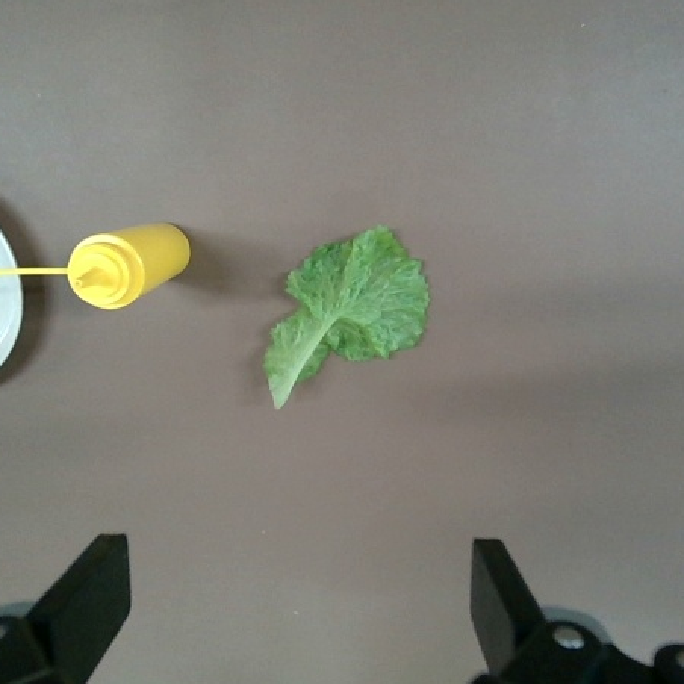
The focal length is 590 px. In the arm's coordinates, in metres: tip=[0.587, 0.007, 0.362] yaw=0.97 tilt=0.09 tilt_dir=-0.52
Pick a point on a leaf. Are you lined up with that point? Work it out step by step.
Leaf: pixel (359, 289)
Going straight down, the gripper lands at: (324, 327)
Gap right in the picture ≈ 0.030 m
Gap up in the picture ≈ 0.031 m
Picture right, in the arm's axes = (cos(yaw), sin(yaw)) = (cos(0.97), sin(0.97)) = (0.565, 0.825)
Picture up, in the arm's axes = (-sin(yaw), cos(yaw)) = (-0.825, 0.565)
Move = gap right × picture right + gap up × picture up = 0.030 × (0.565, 0.825) + 0.031 × (-0.825, 0.565) = (-0.009, 0.042) m
New position = tip + move = (0.587, 0.007) + (-0.009, 0.042) = (0.578, 0.049) m
Length of the move = √((-0.009)² + 0.042²) = 0.043 m
Lined up (within 0.02 m)? 0.043 ≥ 0.02, so no
